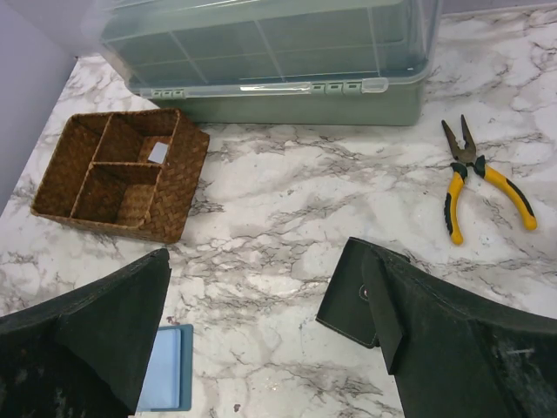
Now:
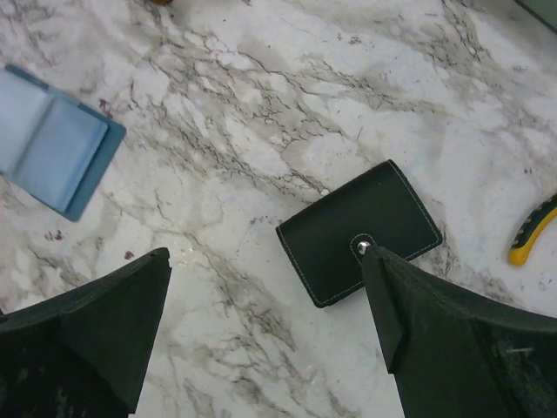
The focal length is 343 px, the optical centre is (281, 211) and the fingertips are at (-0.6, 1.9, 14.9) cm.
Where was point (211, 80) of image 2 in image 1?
[226, 263]
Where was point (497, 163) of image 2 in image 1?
[407, 199]
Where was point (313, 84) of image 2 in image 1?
[283, 227]
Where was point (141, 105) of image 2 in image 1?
[193, 304]
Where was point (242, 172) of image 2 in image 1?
[276, 302]
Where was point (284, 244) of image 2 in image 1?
[327, 325]
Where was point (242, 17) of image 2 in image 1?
[223, 220]
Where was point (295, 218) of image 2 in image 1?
[322, 305]
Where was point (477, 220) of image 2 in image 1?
[422, 235]
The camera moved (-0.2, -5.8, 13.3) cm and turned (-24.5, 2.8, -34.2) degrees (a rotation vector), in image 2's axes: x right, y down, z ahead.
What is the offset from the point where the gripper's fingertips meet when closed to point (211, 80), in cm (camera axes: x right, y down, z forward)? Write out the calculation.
Match in image 1: (226, 263)
Lens distortion: small
With the camera's turn undone = (226, 263) rotated by (24.5, -2.8, 34.2) degrees = (230, 74)
Disparity in x = 230 − 211 = 19 px
Pixels from centre = 230 − 281 = -51 px
Depth = (focal length × move right − pixels from centre × move ahead) ÷ disparity = (343 × (-0.2) − (-51) × 13.3) ÷ 19 = (-68.6 − (-678.3)) ÷ 19 = 609.7 ÷ 19 = 32.1 cm
Right of the camera = (x − centre x) × depth ÷ focal length = (211 − 281) × 32.1 ÷ 343 = -6.6 cm
Down from the camera = (y − centre y) × depth ÷ focal length = (80 − 211) × 32.1 ÷ 343 = -12.3 cm
Offset = (right, down, depth) − fingertips = (-6.6, -12.3, 32.1) − (-0.6, 1.9, 14.9) = (-6.0, -14.2, 17.2) cm
Is that point where the fingertips would close? no
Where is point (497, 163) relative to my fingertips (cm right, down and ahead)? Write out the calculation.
Match in image 1: (407, 199)
Lens distortion: small
With the camera's turn undone = (407, 199) rotated by (24.5, -2.8, 34.2) degrees = (424, 127)
Disparity in x = 424 − 497 = -73 px
Pixels from centre = 424 − 281 = 143 px
Depth = (focal length × move right − pixels from centre × move ahead) ÷ disparity = (343 × (-0.2) − 143 × 13.3) ÷ (-73) = (-68.6 − 1901.9) ÷ (-73) = -1970.5 ÷ (-73) = 27.0 cm
Right of the camera ≈ 17.3 cm
Down from the camera ≈ -3.9 cm
Offset = (right, down, depth) − fingertips = (17.3, -3.9, 27.0) − (-0.6, 1.9, 14.9) = (17.9, -5.8, 12.1) cm
Is that point where the fingertips would close? no
